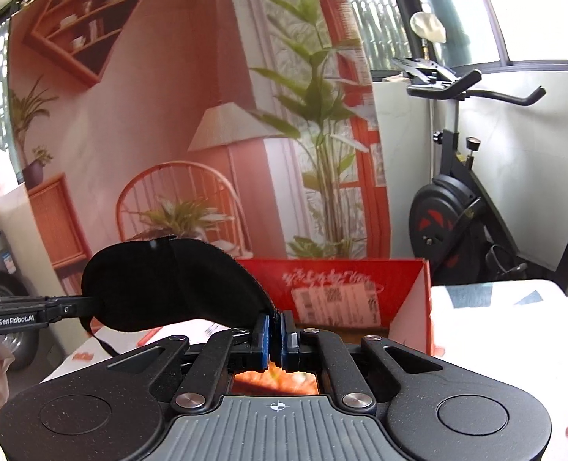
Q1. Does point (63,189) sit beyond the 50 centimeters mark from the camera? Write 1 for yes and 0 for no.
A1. 1

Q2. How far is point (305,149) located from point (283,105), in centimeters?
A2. ~15.5 centimeters.

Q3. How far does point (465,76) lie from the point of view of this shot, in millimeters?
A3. ~503 millimeters.

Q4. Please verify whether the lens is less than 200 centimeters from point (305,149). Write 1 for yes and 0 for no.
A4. 1

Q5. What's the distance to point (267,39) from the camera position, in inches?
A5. ~28.9 inches.

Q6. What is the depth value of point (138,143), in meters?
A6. ~0.756 meters.

